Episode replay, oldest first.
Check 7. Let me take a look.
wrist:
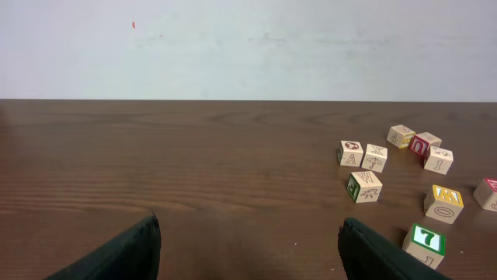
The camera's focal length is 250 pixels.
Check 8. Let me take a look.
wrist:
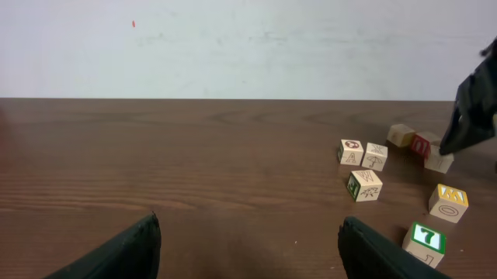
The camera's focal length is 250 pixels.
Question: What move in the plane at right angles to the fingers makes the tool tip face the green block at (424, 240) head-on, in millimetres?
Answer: right: 175 mm, down: 128 mm

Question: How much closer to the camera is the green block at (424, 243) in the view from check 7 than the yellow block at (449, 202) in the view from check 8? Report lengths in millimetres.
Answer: 50 mm

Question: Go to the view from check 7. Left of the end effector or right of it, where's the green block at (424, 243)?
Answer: right

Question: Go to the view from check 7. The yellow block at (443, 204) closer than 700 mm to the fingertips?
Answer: yep

